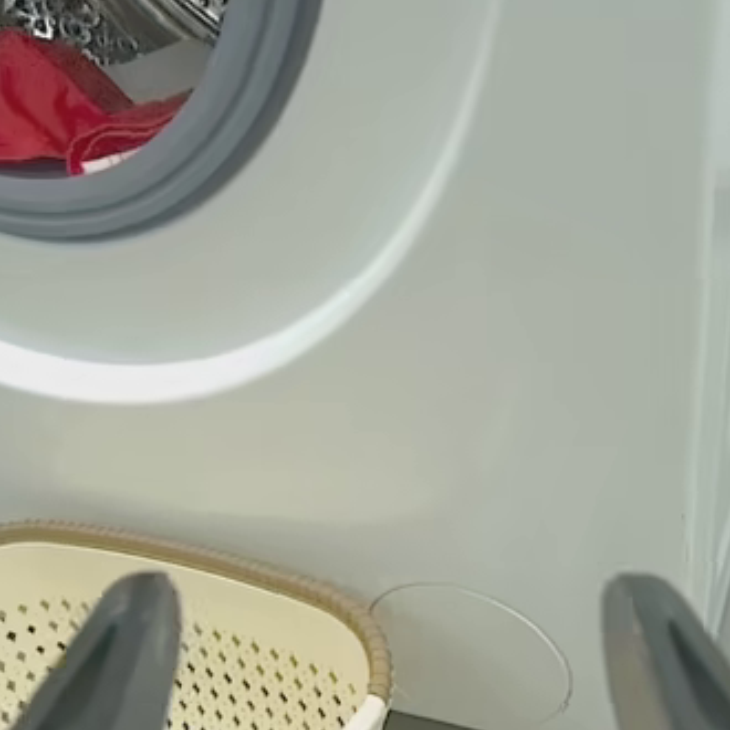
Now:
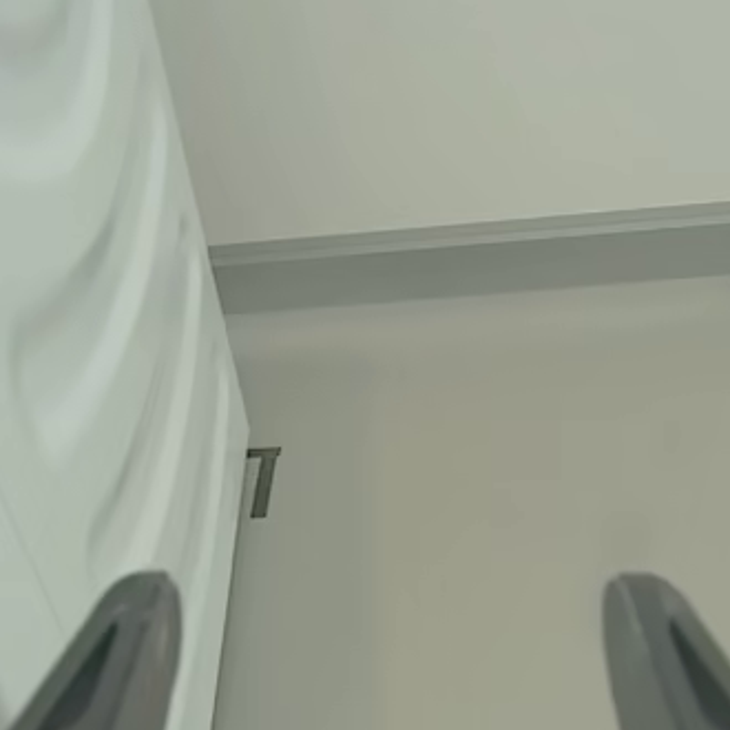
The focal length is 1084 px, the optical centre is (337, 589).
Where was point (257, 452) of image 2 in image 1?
out of view
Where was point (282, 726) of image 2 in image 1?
out of view
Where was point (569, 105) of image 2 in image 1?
out of view
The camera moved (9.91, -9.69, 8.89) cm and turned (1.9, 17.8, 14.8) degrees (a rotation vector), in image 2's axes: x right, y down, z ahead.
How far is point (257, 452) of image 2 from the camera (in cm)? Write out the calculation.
Match in image 1: out of view, so can't triangulate
Estimated depth ≈ 88.7 cm
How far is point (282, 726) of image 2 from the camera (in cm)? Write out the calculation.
Match in image 1: out of view, so can't triangulate
Estimated depth ≈ 67.8 cm
